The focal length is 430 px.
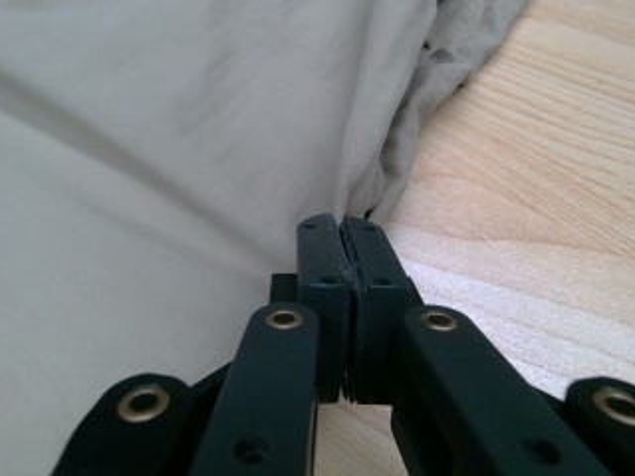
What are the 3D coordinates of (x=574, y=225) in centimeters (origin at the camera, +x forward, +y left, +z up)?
(14.4, -8.4, 0.4)

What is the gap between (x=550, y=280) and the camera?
0.14 m

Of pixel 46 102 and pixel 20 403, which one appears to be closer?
pixel 20 403

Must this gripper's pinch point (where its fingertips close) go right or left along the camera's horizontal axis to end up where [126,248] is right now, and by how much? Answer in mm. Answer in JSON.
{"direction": "left", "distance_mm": 62}

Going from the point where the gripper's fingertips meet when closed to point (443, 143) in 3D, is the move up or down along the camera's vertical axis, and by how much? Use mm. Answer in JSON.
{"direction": "up", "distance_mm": 43}

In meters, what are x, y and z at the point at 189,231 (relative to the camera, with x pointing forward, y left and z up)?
(0.131, 0.039, 0.002)

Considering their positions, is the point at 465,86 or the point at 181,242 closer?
the point at 181,242

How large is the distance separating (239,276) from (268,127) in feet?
0.21

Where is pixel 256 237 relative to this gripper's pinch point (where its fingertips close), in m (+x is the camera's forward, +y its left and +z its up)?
(0.016, 0.023, 0.009)

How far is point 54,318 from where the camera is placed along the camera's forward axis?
4.97 inches

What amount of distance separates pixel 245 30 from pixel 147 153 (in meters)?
0.07

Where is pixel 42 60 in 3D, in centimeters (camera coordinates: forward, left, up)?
(16.6, 11.0, 7.1)

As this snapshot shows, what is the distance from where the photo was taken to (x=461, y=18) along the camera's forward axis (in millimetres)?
183

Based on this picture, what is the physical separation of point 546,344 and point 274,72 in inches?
5.26

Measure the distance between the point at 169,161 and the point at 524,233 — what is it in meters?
0.12

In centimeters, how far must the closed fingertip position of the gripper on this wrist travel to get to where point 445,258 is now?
4.5

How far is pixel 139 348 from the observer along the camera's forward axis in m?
0.11

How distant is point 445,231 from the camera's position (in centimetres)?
14.3

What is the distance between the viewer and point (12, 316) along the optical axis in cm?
12.6

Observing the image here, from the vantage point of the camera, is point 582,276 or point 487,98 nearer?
point 582,276

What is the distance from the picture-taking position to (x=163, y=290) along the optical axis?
118 mm

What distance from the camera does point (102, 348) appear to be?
12.2 centimetres

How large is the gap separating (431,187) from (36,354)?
0.14m

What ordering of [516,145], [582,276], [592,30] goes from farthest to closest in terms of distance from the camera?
1. [592,30]
2. [516,145]
3. [582,276]

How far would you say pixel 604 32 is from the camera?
185mm

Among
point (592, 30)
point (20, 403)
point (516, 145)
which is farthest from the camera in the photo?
point (592, 30)

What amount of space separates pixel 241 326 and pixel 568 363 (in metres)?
0.09
